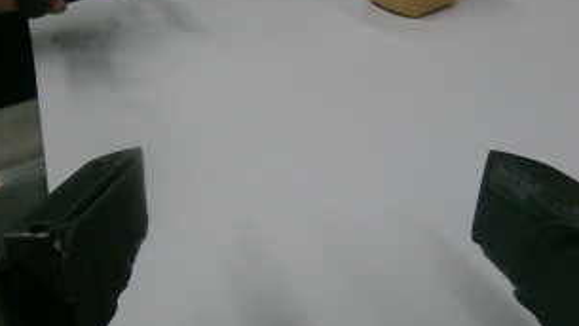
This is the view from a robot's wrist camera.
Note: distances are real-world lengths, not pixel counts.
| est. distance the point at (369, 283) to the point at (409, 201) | 53 millimetres |
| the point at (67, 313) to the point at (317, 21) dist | 374 millimetres |
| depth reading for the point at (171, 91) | 323 millimetres |
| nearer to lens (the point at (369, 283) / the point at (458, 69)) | The point at (369, 283) |
